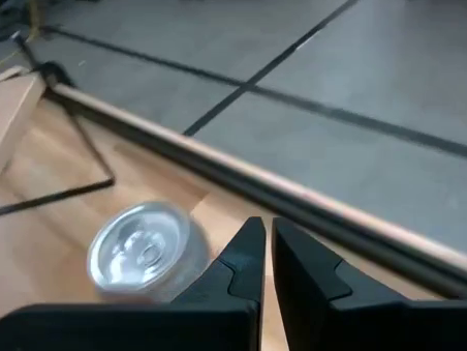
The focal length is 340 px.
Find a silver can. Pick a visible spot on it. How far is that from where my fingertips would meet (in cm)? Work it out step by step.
Where the fingertips would meet: pixel (274, 234), depth ≈ 10.9 cm
Silver can: pixel (148, 253), depth ≈ 16.4 cm
Forward = object depth − fingertip depth = 16.4 − 10.9 = 5.5 cm
Right of the fingertips ≈ -5.6 cm
Down from the fingertips ≈ 1.9 cm
Straight-line distance = √(forward² + right² + down²) = √(5.5² + (-5.6)² + 1.9²) = 8.1 cm
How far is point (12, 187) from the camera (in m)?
0.41
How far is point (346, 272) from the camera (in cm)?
6.9
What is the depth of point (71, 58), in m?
2.78
